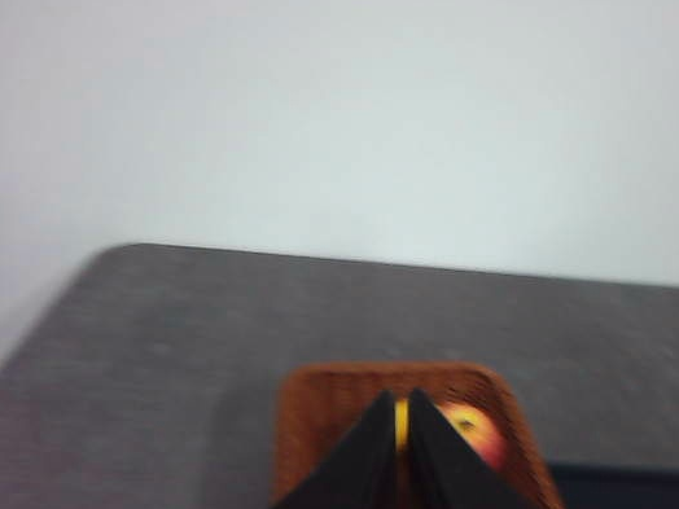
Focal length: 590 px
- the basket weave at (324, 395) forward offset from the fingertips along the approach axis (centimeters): 32.8
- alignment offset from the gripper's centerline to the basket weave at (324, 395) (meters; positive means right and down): [-0.068, 0.210]
